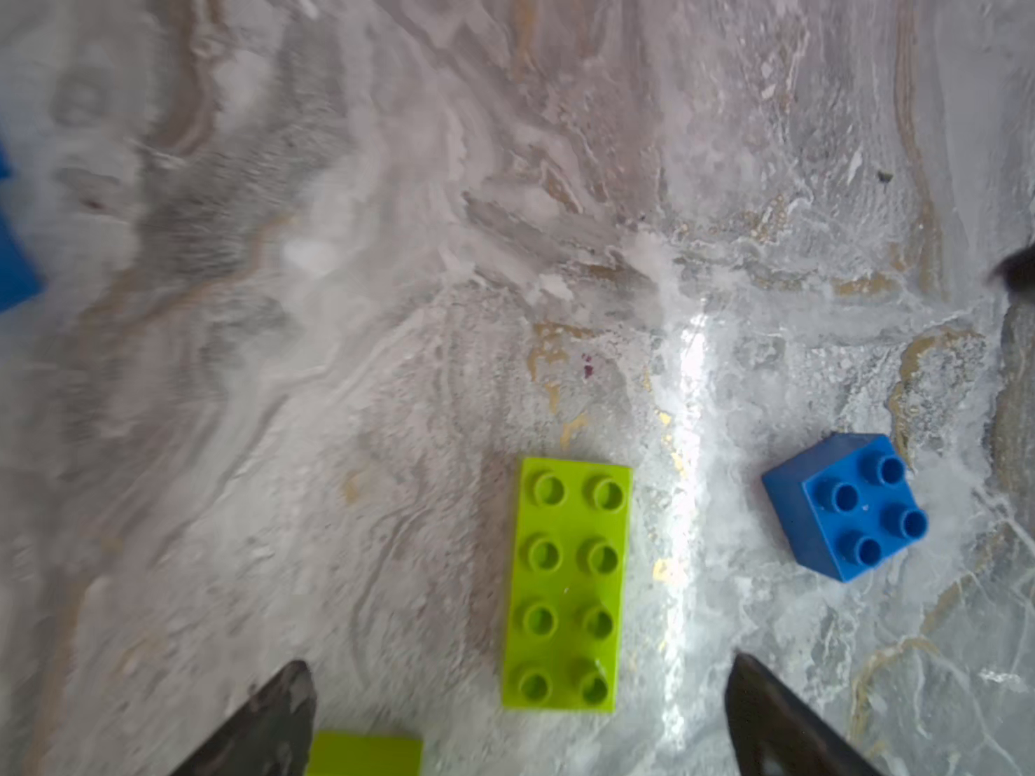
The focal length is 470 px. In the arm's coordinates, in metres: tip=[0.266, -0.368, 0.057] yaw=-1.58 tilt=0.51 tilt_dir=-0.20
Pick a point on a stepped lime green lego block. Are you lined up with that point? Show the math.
Stepped lime green lego block: at (561, 649)
Spot straight below the gripper: (509, 615)
Gap right in the image ≈ 0.014 m
Gap up in the image ≈ -0.009 m
Image right, in the arm's axes = (cos(yaw), sin(yaw)) = (cos(-1.58), sin(-1.58)) = (-0.009, -1.000)
Image up, in the arm's axes = (-sin(yaw), cos(yaw)) = (1.000, -0.009)
Move = gap right · image right + gap up · image up = 0.014 · (-0.009, -1.000) + (-0.009) · (1.000, -0.009) = (-0.009, -0.014) m
Target = tip + move = (0.266, -0.368) + (-0.009, -0.014) = (0.257, -0.382) m
Length of the move = √((-0.009)² + (-0.014)²) = 0.017 m
Lined up (within 0.02 m)? 0.017 < 0.02, so yes
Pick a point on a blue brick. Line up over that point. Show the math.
Blue brick: at (842, 497)
Spot straight below the gripper: (509, 615)
Gap right in the image ≈ 0.099 m
Gap up in the image ≈ 0.028 m
Image right, in the arm's axes = (cos(yaw), sin(yaw)) = (cos(-1.58), sin(-1.58)) = (-0.009, -1.000)
Image up, in the arm's axes = (-sin(yaw), cos(yaw)) = (1.000, -0.009)
Move = gap right · image right + gap up · image up = 0.099 · (-0.009, -1.000) + 0.028 · (1.000, -0.009) = (0.027, -0.099) m
Target = tip + move = (0.266, -0.368) + (0.027, -0.099) = (0.293, -0.467) m
Length of the move = √(0.027² + (-0.099)²) = 0.103 m
Lined up to begin with (within 0.02 m)? 0.103 ≥ 0.02, so no
